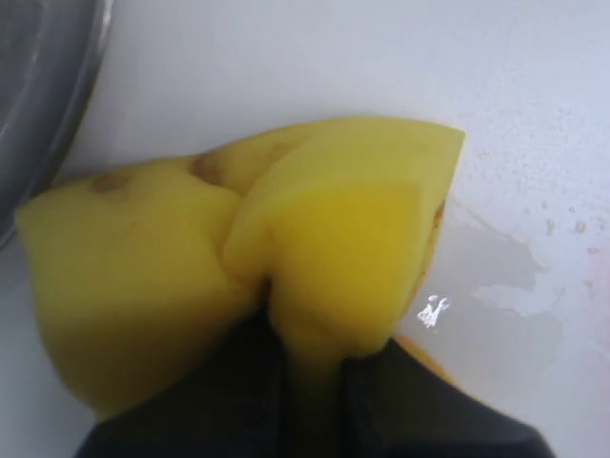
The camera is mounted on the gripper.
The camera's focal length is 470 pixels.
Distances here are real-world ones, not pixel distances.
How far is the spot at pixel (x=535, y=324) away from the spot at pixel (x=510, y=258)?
Around 2.1 centimetres
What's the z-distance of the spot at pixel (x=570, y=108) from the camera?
Around 11.5 centimetres
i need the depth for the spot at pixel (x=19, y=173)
Around 12.2 centimetres
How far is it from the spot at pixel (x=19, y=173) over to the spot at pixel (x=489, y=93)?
Around 12.0 centimetres
